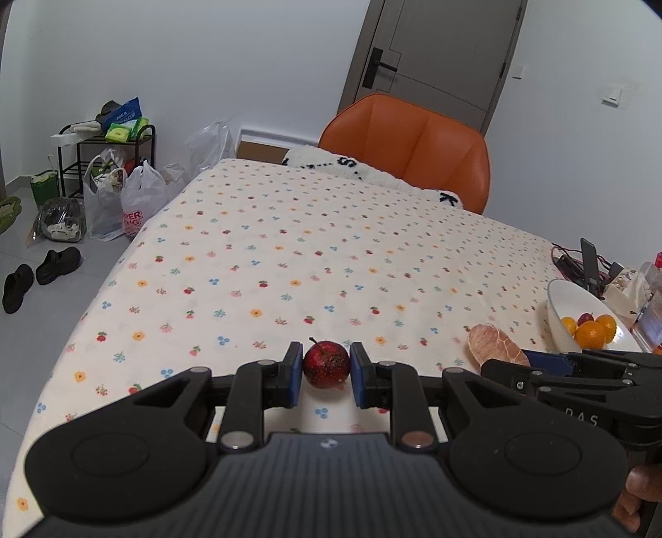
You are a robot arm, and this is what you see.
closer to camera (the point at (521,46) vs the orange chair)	The orange chair
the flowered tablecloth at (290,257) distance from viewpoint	27.0 cm
